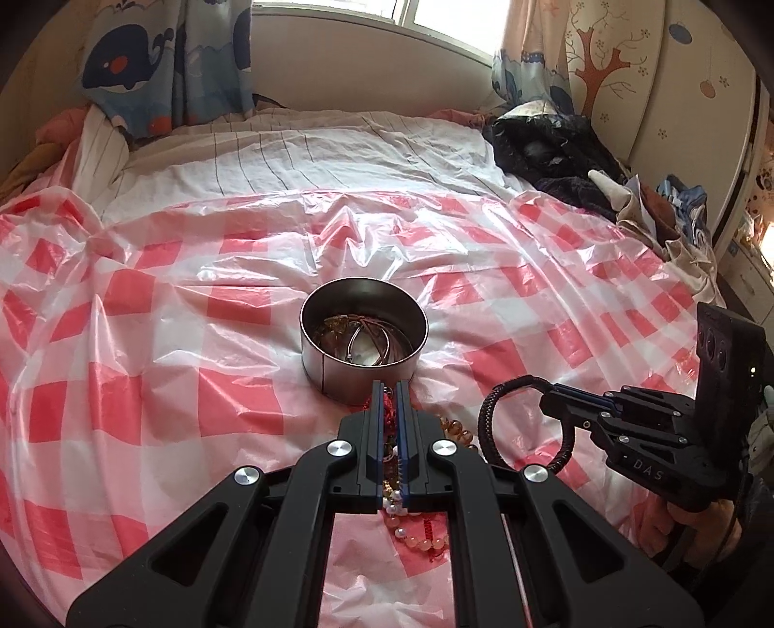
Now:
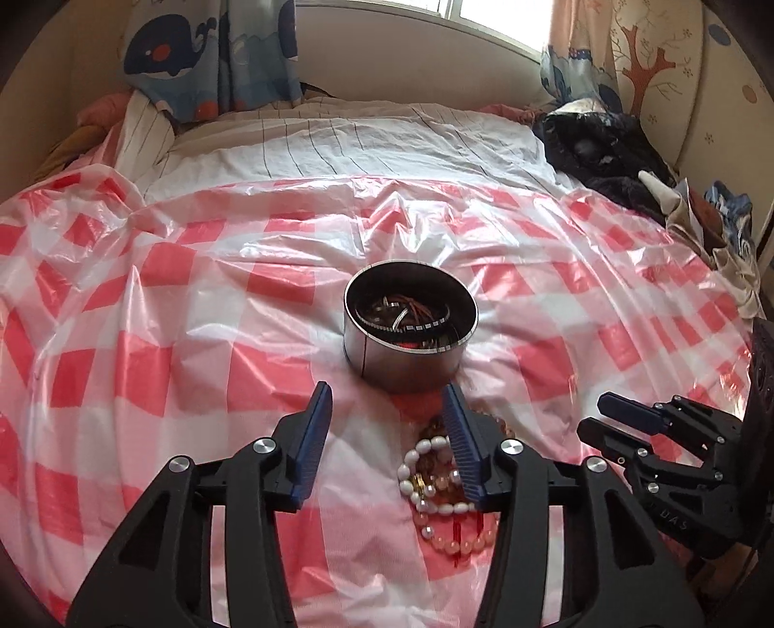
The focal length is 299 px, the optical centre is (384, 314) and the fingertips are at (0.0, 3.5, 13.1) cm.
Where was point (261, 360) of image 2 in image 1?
[227, 383]
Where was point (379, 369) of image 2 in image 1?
[337, 384]
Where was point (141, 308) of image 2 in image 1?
[107, 338]
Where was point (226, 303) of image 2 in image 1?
[188, 328]
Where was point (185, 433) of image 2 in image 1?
[163, 460]
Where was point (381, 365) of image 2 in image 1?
[338, 381]
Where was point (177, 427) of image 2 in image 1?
[155, 455]
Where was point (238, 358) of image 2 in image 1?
[205, 383]
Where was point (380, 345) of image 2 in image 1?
[335, 362]
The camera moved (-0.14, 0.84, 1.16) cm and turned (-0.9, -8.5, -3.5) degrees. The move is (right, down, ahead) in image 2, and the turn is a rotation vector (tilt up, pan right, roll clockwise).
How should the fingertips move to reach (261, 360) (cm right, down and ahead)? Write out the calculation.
Match in image 1: (227, 383)
Lens distortion: too large to triangulate
Depth ≈ 18.5 cm
Right of the camera ≈ -8.2 cm
Down from the camera ≈ 3.1 cm
Offset = (right, down, depth) − fingertips = (-8.2, 3.1, 18.5) − (0.0, 3.5, 13.1) = (-8.2, -0.4, 5.4) cm
Is that point where the fingertips would close? no
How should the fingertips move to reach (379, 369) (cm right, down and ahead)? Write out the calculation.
Match in image 1: (337, 384)
Lens distortion: small
Corrected for the turn = (337, 384) rotated by (0.9, 8.5, 3.5) degrees = (378, 377)
Parallax in y = 377 − 369 = 8 px, too small to triangulate
Depth ≈ 20.1 cm
Right of the camera = (x − centre x) × depth ÷ focal length = (379 − 384) × 20.1 ÷ 299 = -0.3 cm
Down from the camera = (y − centre y) × depth ÷ focal length = (369 − 314) × 20.1 ÷ 299 = 3.7 cm
Offset = (right, down, depth) − fingertips = (-0.3, 3.7, 20.1) − (0.0, 3.5, 13.1) = (-0.3, 0.2, 7.0) cm
Is that point where the fingertips would close? no
